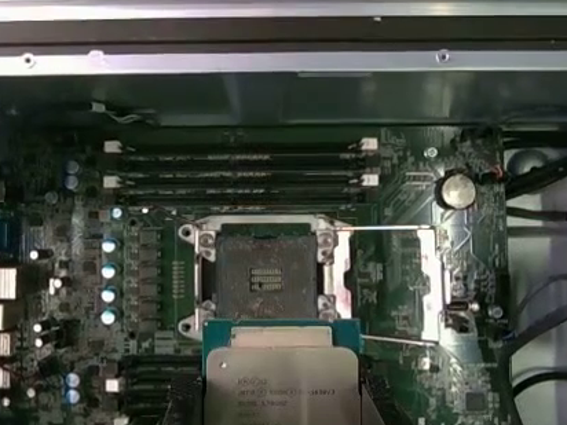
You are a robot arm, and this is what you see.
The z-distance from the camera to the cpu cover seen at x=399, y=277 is 329 millimetres.
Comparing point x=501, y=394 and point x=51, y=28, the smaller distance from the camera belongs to point x=51, y=28.
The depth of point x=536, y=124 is 339 millimetres.
